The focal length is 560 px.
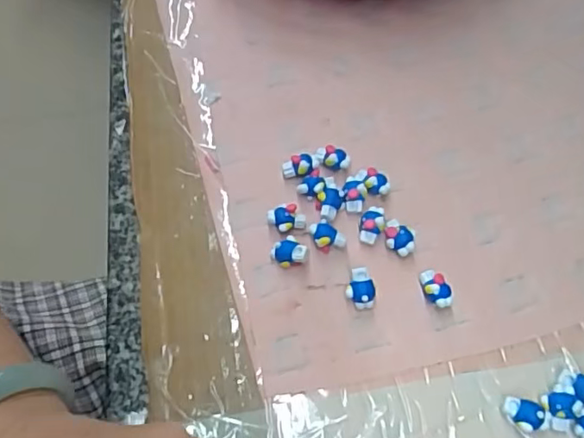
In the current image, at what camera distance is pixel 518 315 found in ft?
1.011

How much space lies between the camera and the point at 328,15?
16.04 inches

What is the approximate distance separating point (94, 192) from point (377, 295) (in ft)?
6.948

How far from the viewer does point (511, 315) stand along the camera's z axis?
30.8 centimetres

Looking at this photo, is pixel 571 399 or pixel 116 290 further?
pixel 116 290

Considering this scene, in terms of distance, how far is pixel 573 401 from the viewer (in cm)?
27.7

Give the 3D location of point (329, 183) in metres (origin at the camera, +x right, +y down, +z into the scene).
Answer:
(0.022, -0.021, 0.328)

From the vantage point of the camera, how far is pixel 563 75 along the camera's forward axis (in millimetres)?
388

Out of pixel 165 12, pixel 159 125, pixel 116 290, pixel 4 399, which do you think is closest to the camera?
pixel 4 399

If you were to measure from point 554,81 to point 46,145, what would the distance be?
208.8 centimetres

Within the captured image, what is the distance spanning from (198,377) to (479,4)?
1.083ft

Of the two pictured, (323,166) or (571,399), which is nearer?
(571,399)

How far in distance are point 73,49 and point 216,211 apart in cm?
167.8

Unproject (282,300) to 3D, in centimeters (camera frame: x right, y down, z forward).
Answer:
(-0.5, 4.5, 30.6)

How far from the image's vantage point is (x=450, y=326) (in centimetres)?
30.2

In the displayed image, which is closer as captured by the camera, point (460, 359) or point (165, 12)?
point (460, 359)

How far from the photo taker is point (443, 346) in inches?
11.70

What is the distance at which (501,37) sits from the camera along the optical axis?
40.2 cm

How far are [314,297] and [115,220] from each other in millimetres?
129

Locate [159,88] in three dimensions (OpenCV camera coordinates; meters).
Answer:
(-0.089, -0.088, 0.375)

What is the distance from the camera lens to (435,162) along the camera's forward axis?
352 mm

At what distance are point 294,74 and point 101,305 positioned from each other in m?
0.216

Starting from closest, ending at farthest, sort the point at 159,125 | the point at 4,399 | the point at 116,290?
the point at 4,399
the point at 116,290
the point at 159,125
